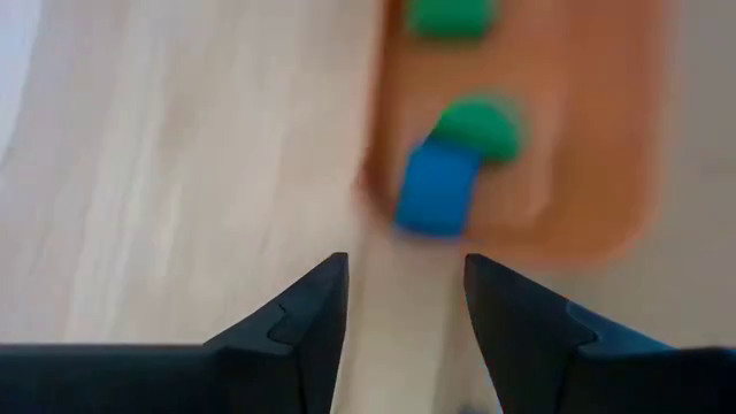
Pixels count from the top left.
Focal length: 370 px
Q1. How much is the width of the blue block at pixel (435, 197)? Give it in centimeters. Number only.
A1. 3.2

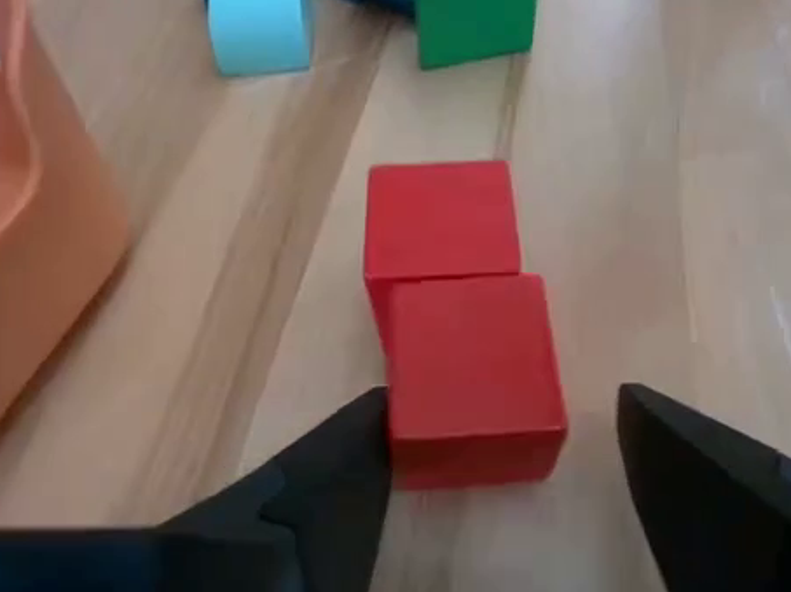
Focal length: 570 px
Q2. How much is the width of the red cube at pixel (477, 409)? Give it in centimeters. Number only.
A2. 2.8

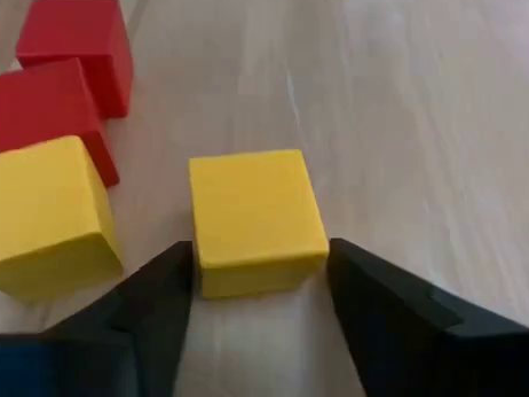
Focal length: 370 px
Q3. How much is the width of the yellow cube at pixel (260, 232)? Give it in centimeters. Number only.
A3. 3.0

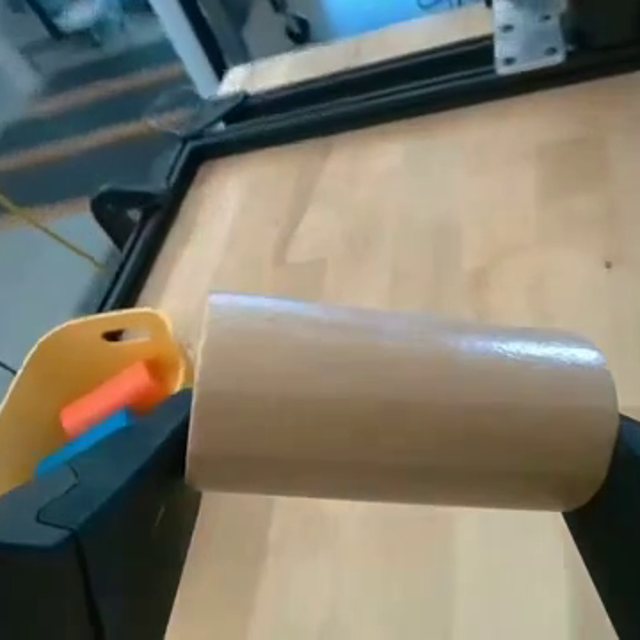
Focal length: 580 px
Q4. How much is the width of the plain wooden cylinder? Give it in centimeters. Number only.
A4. 2.7

